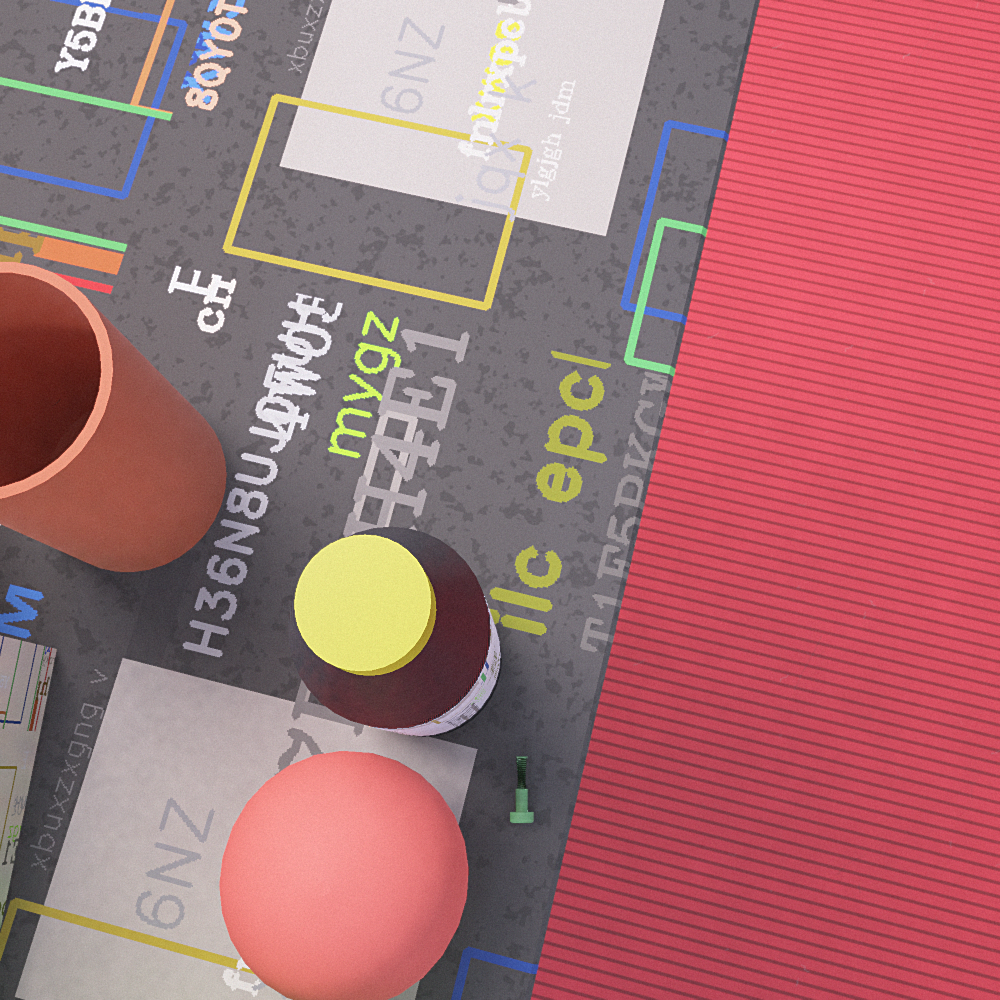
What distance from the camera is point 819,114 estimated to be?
4.726 feet

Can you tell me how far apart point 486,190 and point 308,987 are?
0.901ft

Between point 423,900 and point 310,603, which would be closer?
point 310,603

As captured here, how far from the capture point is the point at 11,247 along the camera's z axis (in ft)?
1.410

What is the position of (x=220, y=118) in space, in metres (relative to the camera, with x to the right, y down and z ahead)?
(-0.105, -0.144, 0.438)

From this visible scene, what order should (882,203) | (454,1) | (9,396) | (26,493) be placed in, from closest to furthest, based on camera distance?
(26,493), (9,396), (454,1), (882,203)

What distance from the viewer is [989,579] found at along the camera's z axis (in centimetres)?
130.5

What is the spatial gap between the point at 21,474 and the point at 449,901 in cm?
19.8

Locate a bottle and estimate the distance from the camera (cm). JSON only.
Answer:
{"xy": [395, 633], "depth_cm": 25.2}

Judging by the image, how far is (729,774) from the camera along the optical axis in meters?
1.268

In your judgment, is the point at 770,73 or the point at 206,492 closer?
the point at 206,492

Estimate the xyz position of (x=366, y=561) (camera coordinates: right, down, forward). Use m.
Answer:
(-0.029, 0.014, 0.256)

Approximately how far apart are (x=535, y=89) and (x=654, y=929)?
1017 mm

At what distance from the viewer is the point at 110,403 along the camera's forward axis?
30.0cm

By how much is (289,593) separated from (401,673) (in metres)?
0.136

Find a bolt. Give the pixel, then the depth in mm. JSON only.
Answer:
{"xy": [521, 796], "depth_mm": 374}

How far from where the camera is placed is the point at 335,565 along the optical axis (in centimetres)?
25.6

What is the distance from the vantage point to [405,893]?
31.2cm

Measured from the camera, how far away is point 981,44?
145.4 centimetres
